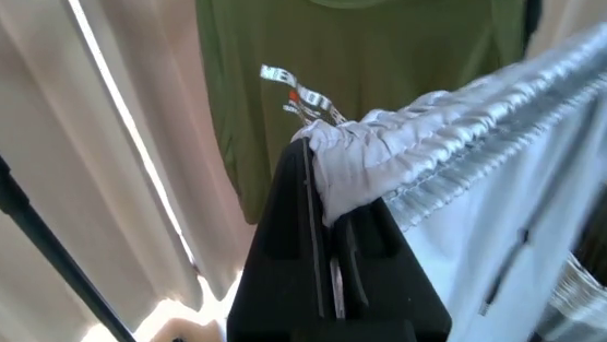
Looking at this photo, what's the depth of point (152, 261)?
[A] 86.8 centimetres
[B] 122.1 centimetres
[A]
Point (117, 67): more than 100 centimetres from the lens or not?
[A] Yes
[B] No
[B]
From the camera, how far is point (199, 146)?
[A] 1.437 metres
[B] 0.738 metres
[B]
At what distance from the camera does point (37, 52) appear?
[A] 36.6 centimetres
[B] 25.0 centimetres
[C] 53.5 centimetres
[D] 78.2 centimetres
[C]
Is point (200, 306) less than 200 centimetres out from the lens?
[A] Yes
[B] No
[A]
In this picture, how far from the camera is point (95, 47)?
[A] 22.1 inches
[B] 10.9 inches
[A]
